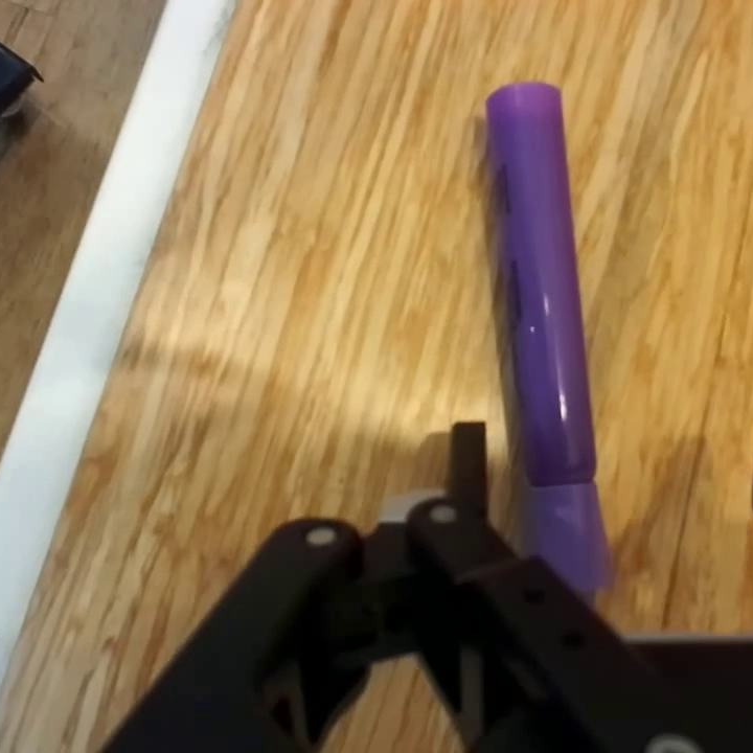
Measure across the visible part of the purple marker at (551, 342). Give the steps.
Physical span ≈ 1.8 cm
Edges: (507, 347), (583, 339)
Span in pixels = √((583 − 507)² + (347 − 339)²) = 76 px
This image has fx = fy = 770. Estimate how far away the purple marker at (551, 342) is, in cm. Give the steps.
Distance = focal length × physical span ÷ span in pixels = 770 × 1.8 ÷ 76 = 18.2 cm
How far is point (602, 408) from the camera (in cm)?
19.1
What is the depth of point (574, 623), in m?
0.090
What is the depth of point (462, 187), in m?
0.189
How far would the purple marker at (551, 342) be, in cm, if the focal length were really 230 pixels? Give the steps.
Distance = focal length × physical span ÷ span in pixels = 230 × 1.8 ÷ 76 = 5.4 cm
